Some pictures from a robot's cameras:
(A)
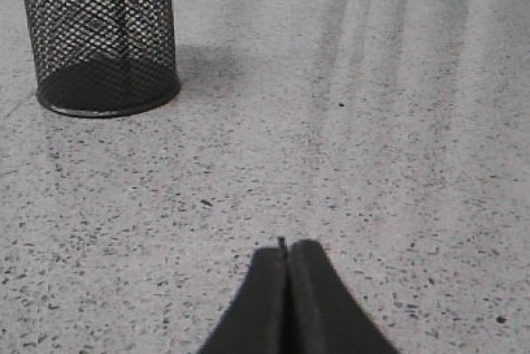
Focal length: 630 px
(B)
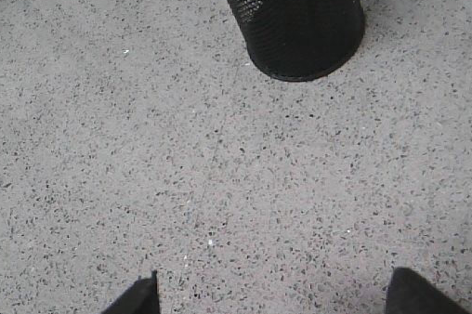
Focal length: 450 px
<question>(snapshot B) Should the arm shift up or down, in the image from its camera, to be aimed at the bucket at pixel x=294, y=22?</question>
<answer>Go up.</answer>
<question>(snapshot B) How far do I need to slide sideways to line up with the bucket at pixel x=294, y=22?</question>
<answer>My estimate is 0.5 in right.</answer>
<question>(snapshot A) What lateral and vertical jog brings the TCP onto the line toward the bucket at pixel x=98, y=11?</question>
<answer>Approximately 3.7 in left and 0.3 in up.</answer>
